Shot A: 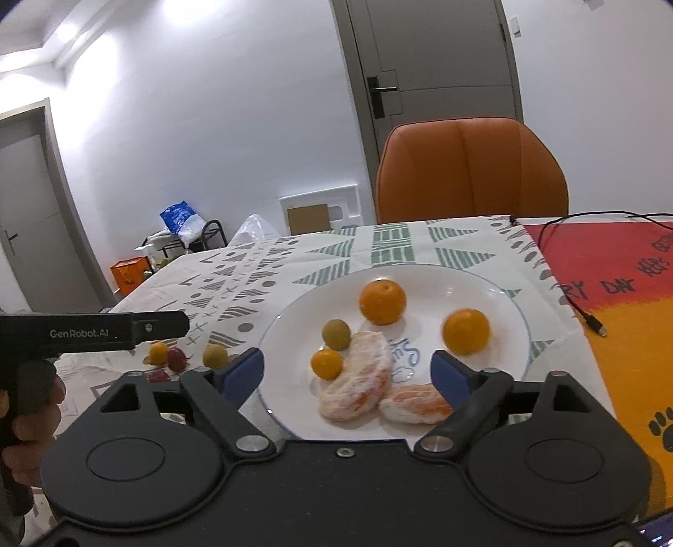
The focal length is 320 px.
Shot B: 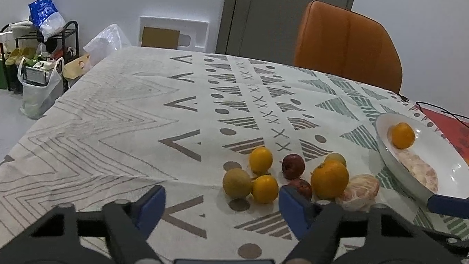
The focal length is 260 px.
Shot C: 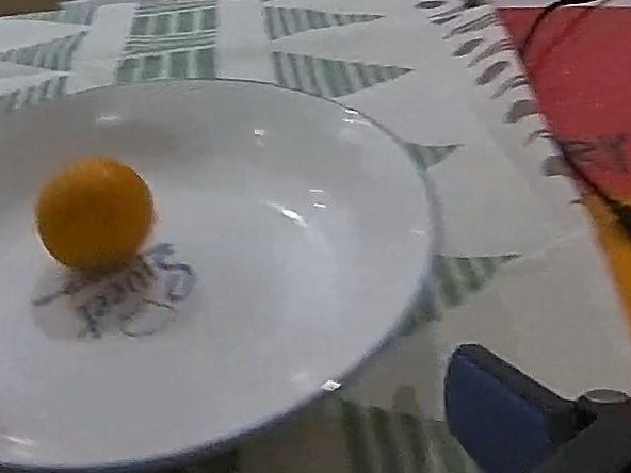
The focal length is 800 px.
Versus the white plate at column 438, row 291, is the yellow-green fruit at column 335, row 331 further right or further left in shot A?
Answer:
left
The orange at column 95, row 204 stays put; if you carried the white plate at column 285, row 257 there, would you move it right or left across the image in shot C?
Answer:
left
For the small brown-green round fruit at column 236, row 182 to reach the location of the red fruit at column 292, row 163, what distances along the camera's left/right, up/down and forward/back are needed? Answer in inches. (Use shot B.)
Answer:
right 2 in / up 0 in / forward 1 in
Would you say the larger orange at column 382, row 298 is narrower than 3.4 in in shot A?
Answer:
yes
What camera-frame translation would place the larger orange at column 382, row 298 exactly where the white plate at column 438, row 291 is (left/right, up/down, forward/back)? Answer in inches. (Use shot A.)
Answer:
right 2 in / up 0 in / forward 0 in
